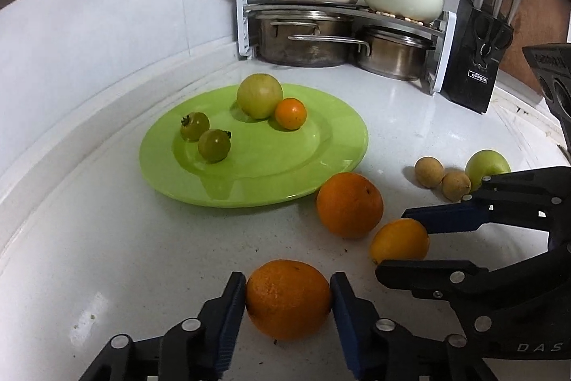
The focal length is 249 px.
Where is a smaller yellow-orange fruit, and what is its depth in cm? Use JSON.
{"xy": [400, 240], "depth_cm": 12.6}
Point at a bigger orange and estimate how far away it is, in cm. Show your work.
Position in the image: (349, 203)
Endpoints: (325, 181), (372, 229)
Size in pixels = √((372 - 325)² + (229 - 181)²) = 67 px
Physical size ≈ 4.0 cm
Distance from the camera = focal length × physical size / size in pixels = 249 × 4.0 / 67 = 14.9 cm
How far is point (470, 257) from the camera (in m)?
0.147
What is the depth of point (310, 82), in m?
0.349
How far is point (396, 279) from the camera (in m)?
0.119
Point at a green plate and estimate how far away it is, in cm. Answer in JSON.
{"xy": [331, 151], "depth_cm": 20.4}
